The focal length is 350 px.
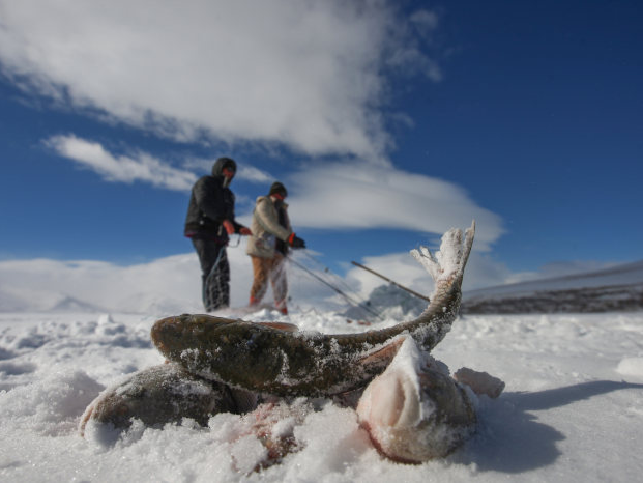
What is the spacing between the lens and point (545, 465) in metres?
1.06

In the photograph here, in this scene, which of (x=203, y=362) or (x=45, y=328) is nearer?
(x=203, y=362)

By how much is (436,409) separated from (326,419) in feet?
1.43

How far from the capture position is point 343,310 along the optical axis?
6.42 meters

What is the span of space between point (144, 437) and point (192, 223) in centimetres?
504

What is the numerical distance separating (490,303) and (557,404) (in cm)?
1258

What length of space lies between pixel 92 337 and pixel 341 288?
3853 mm

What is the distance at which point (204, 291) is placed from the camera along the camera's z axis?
588cm

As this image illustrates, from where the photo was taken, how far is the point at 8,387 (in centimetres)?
235

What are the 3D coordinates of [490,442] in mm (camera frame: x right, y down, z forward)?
(582, 693, 1196)

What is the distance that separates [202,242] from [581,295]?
13.3 m

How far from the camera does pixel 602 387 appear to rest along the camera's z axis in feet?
5.89

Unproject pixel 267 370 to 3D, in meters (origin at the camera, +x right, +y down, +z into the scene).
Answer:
(-0.21, 0.49, 1.32)

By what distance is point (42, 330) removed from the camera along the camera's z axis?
4897 millimetres

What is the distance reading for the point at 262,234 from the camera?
6378 mm

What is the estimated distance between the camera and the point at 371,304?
627 cm

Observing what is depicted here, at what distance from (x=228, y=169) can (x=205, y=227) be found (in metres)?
1.15

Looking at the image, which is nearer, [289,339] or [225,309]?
[289,339]

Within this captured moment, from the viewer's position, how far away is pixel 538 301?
12396mm

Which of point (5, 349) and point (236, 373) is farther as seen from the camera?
point (5, 349)

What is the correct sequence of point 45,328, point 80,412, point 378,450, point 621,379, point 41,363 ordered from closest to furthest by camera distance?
point 378,450 < point 80,412 < point 621,379 < point 41,363 < point 45,328

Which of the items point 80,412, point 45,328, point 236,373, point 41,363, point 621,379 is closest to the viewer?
point 236,373

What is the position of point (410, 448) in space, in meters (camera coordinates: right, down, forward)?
(0.26, 0.61, 1.02)
